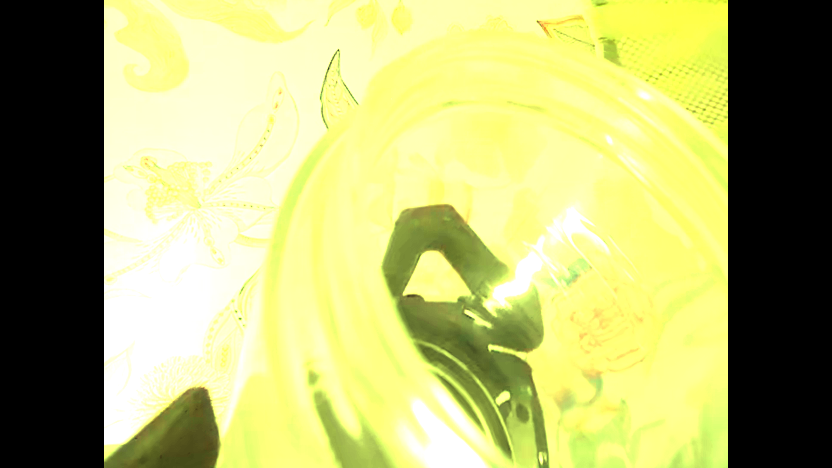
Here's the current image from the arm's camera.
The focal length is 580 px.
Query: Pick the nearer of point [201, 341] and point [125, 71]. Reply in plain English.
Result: Point [125, 71] is closest.
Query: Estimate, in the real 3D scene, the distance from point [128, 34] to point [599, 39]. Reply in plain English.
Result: Roughly 415mm in a straight line.
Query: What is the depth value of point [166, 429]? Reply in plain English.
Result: Its depth is about 96mm.
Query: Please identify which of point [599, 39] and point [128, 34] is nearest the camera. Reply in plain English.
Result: point [599, 39]
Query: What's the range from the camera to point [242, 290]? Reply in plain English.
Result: Depth: 625mm.
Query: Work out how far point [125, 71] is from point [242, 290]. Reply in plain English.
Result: That's roughly 222mm.
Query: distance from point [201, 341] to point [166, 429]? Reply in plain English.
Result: ~577mm
